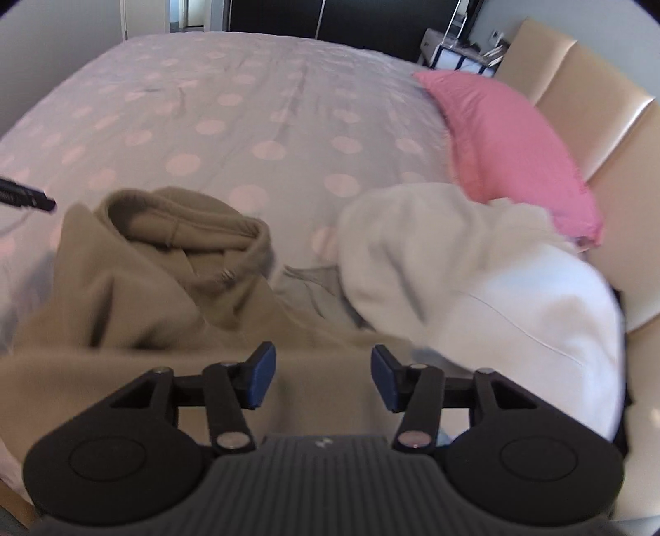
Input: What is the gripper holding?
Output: nothing, its jaws are open
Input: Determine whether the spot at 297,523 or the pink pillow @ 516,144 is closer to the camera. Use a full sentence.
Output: For the spot at 297,523 versus the pink pillow @ 516,144, closer to the camera is the spot at 297,523.
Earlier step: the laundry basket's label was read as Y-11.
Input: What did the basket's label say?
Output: Y-11
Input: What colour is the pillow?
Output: pink
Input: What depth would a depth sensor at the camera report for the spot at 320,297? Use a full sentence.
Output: The camera's distance to the spot at 320,297 comes out to 46.3 cm.
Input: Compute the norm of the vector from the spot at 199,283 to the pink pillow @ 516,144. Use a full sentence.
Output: Measured in 3D, the distance from the spot at 199,283 to the pink pillow @ 516,144 is 79.1 cm.
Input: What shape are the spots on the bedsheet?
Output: The spots on the bedsheet are round.
